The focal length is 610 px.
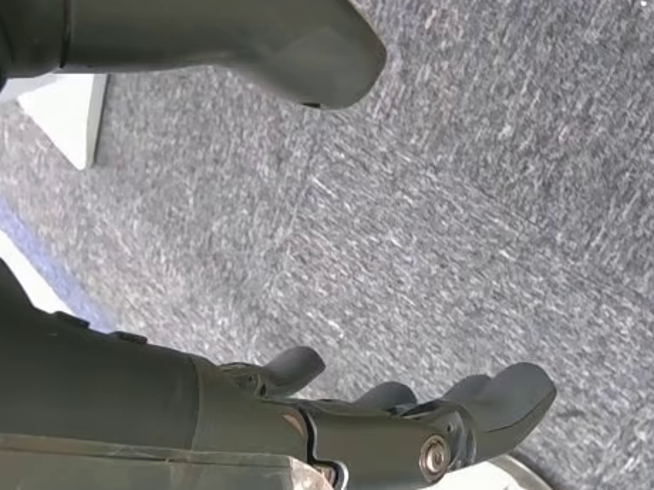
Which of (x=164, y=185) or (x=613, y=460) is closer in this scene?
(x=613, y=460)

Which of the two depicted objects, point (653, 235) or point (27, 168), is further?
point (27, 168)

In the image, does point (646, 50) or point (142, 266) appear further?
point (142, 266)

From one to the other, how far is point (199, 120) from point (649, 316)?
2.179ft

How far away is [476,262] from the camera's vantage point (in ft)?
2.201

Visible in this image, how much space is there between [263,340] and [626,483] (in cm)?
54.0

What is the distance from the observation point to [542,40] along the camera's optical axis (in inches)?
22.14

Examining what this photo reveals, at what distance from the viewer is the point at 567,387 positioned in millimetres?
636

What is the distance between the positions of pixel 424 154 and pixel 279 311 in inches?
13.99

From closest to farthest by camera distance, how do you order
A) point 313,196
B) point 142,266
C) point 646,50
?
point 646,50
point 313,196
point 142,266

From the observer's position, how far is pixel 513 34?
0.579 m

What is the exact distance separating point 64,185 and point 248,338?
535 mm

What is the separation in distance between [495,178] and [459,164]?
44 millimetres

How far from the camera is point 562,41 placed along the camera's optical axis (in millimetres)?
550

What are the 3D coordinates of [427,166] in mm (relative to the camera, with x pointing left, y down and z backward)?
(-114, -88, -683)

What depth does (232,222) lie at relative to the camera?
931 mm

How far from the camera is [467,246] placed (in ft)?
2.215

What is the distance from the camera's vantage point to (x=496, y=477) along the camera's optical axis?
0.717 metres

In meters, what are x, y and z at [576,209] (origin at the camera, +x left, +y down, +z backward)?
(-0.246, -0.035, -0.581)

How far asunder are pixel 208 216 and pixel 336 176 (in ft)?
0.905

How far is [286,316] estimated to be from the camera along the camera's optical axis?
90.7 cm

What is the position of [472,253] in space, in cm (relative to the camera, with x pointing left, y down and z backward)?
(-16.3, 1.0, -67.2)

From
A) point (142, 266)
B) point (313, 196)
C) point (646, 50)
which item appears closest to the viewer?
point (646, 50)
